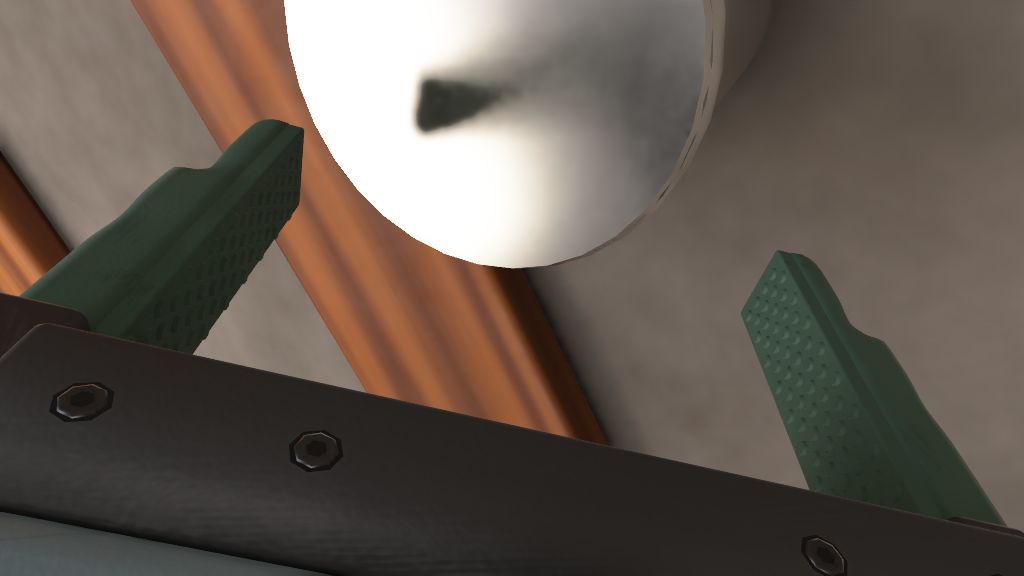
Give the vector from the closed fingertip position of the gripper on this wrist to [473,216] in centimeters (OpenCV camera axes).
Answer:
(-1.6, -0.4, 1.1)

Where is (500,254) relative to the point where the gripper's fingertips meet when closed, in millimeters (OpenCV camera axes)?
(-9, 6, 13)

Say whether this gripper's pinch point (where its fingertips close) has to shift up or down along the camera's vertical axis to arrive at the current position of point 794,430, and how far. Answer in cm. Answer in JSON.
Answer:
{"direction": "down", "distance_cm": 4.3}

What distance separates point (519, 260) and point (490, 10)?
59mm

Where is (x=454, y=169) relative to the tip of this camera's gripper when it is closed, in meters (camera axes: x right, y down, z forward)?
(-0.020, -0.015, 0.007)

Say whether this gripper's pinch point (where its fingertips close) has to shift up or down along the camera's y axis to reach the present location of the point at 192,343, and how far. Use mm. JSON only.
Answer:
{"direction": "down", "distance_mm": 24}

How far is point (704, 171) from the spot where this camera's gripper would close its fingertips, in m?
0.143

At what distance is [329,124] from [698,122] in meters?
0.095

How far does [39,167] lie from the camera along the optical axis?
0.493 meters

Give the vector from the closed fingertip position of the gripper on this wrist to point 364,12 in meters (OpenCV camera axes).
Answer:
(-0.040, -0.050, -0.002)

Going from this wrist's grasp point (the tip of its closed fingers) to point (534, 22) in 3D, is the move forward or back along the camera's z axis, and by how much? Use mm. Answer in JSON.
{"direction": "back", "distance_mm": 19}

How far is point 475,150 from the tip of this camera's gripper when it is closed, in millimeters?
24

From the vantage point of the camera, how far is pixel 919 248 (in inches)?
9.69

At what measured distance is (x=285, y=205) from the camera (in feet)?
0.460

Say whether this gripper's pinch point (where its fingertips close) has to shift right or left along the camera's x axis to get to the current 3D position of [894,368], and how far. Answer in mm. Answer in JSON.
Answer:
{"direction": "right", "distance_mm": 65}

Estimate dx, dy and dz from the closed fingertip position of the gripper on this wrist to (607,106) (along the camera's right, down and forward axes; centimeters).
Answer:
(1.4, -2.3, -1.7)

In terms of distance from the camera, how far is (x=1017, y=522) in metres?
0.280

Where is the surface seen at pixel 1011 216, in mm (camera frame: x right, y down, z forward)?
(177, -25, 228)

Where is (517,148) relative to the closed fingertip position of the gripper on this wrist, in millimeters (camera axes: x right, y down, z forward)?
(-5, -18, -3)

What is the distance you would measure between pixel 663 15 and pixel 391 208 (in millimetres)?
86
